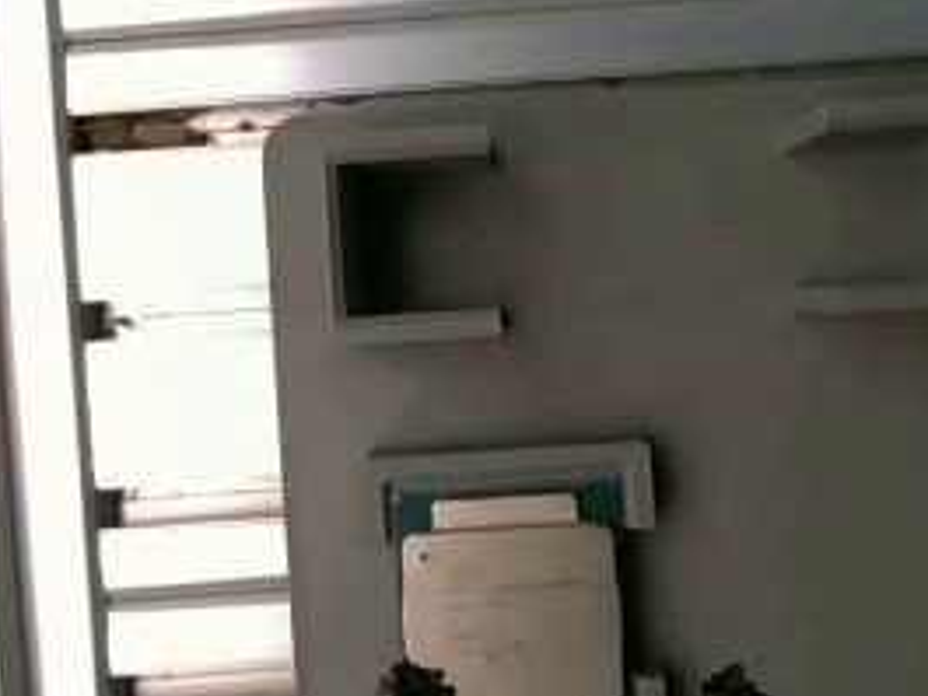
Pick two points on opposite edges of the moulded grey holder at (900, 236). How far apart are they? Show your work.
Real span ≈ 3.8 cm
Edge pixels: (894, 101), (904, 310)
Span in the image = sqrt((904 - 894)^2 + (310 - 101)^2) = 209 px
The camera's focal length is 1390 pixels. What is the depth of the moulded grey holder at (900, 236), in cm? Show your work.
Distance from the camera = focal length * real span / span in the image = 1390 * 3.8 / 209 = 25.3 cm
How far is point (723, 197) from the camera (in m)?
0.288
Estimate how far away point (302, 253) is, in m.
0.289
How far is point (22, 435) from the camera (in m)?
0.294
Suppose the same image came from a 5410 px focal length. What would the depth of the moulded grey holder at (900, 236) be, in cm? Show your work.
Distance from the camera = focal length * real span / span in the image = 5410 * 3.8 / 209 = 98.4 cm
